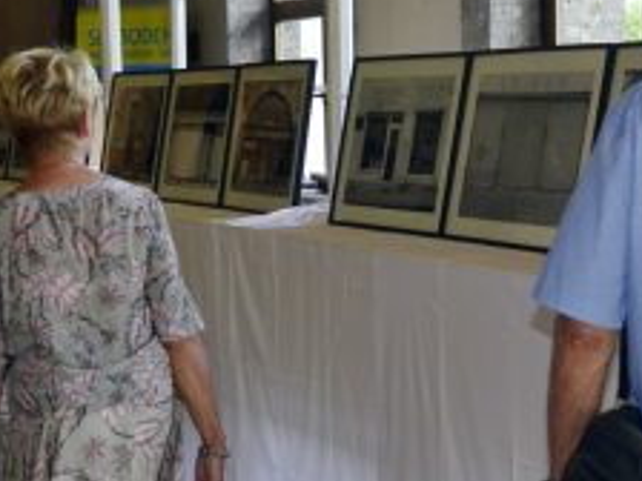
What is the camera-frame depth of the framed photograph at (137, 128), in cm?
594.5
